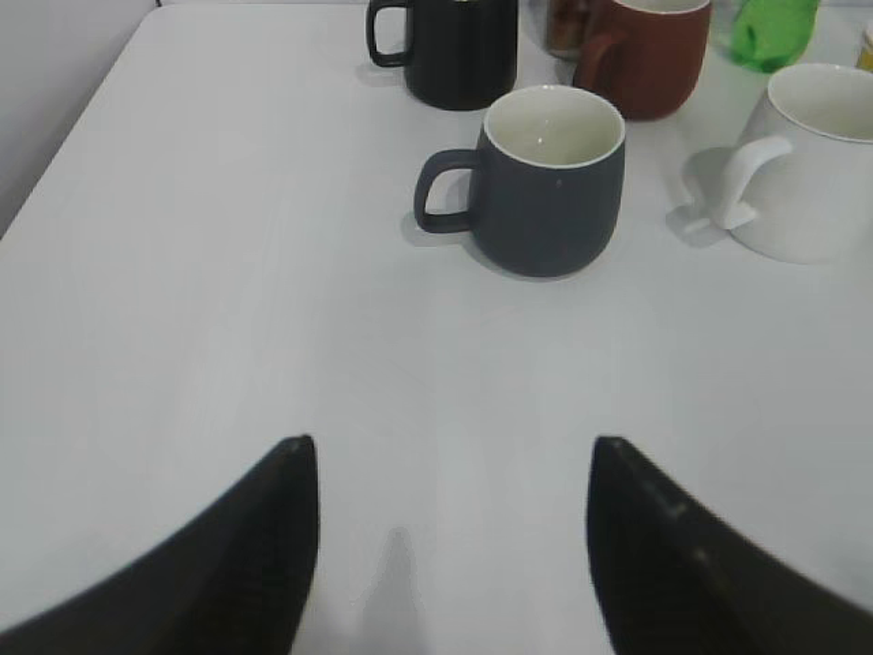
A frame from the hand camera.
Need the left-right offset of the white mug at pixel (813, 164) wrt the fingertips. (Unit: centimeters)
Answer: right: 19.8 centimeters
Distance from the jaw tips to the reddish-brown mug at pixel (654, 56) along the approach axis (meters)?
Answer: 0.400 meters
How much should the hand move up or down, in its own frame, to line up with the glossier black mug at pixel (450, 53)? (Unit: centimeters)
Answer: up: 7.0 centimeters
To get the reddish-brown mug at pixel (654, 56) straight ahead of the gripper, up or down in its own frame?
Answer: up
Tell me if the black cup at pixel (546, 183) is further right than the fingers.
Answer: yes
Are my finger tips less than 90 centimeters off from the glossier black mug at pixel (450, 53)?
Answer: yes
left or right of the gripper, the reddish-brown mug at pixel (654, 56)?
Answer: right
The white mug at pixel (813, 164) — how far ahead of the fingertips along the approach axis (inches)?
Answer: 10.6 inches
